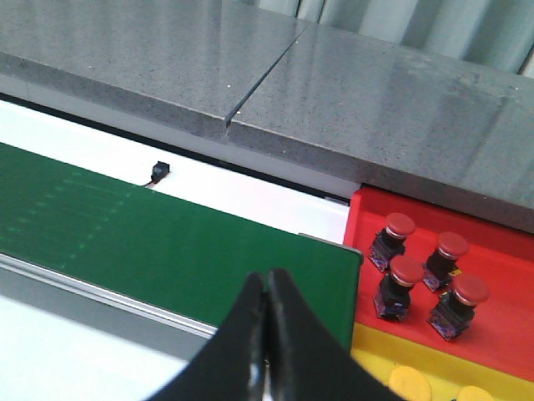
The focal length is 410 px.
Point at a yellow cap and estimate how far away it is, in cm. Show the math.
Location: (406, 382)
Edge pixels: (388, 383), (428, 383)
Span in pixels = 428 - 388 = 40 px
Physical span ≈ 3.6 cm
Depth = focal length * physical span / span in pixels = 410 * 3.6 / 40 = 36.9 cm
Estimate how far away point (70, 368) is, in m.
0.392
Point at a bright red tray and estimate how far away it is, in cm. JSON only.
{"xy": [497, 342], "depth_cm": 48.4}
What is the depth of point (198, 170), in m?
0.662
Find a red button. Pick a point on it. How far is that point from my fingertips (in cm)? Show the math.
Where the fingertips would meet: at (274, 303), depth ≈ 11.7 cm
Red button: at (399, 223), depth ≈ 50.9 cm
Forward = object depth - fingertip depth = 50.9 - 11.7 = 39.2 cm
Right of the fingertips ≈ 16.4 cm
Down from the fingertips ≈ 0.8 cm
Total distance = sqrt(forward^2 + right^2 + down^2) = sqrt(39.2^2 + 16.4^2 + 0.8^2) = 42.5 cm
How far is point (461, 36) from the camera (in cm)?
110.0
